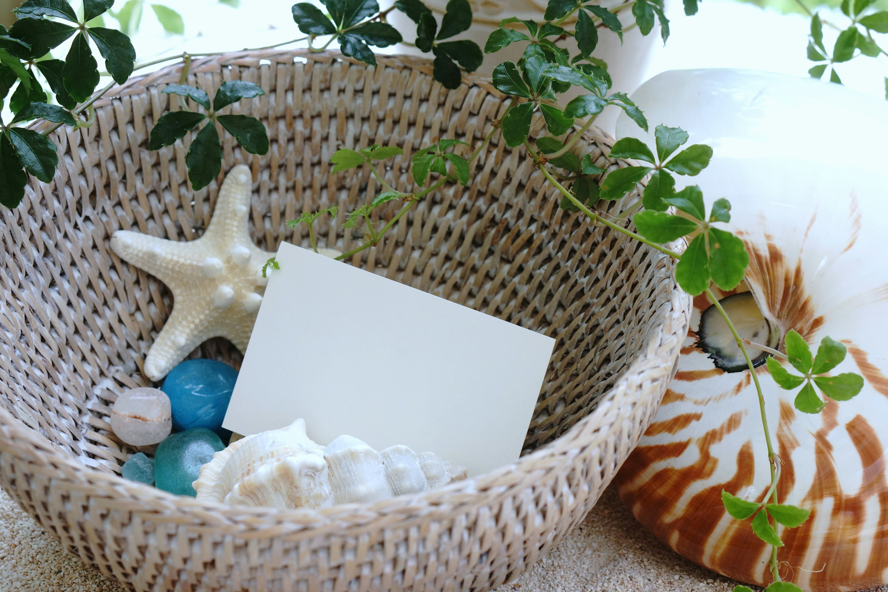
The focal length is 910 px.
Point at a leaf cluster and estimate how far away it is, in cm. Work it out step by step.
Location: (209, 133)
Opposite edges: (150, 149), (264, 93)
Apparent size = √((264 - 150)² + (149 - 93)²) = 127 px
Physical size ≈ 4.0 cm
Distance from the camera = focal length × physical size / apparent size = 910 × 4.0 / 127 = 28.7 cm
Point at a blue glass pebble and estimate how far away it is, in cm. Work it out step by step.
Location: (200, 394)
Opposite edges: (199, 427), (201, 359)
Apparent size = √((201 - 199)² + (427 - 359)²) = 68 px
Physical size ≈ 2.2 cm
Distance from the camera = focal length × physical size / apparent size = 910 × 2.2 / 68 = 29.4 cm
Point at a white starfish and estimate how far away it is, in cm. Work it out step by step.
Location: (203, 278)
Opposite edges: (159, 379), (244, 166)
Apparent size = √((244 - 159)² + (379 - 166)²) = 229 px
Physical size ≈ 7.9 cm
Distance from the camera = focal length × physical size / apparent size = 910 × 7.9 / 229 = 31.4 cm
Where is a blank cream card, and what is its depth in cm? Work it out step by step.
Location: (387, 366)
Opposite edges: (251, 336), (536, 398)
Apparent size = √((536 - 251)² + (398 - 336)²) = 292 px
Physical size ≈ 9.0 cm
Distance from the camera = focal length × physical size / apparent size = 910 × 9.0 / 292 = 28.0 cm
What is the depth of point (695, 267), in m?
0.220
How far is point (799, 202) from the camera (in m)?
0.272
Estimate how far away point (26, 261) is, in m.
0.280
